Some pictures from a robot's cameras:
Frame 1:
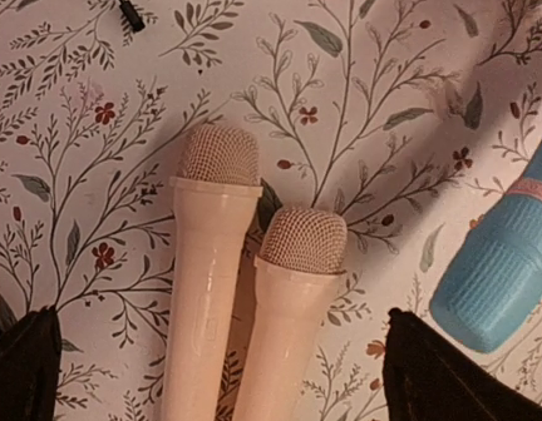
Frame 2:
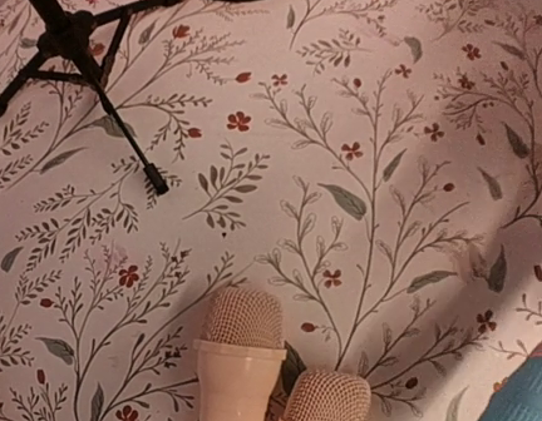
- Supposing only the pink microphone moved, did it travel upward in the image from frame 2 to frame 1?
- yes
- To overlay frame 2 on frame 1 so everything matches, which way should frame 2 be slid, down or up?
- up
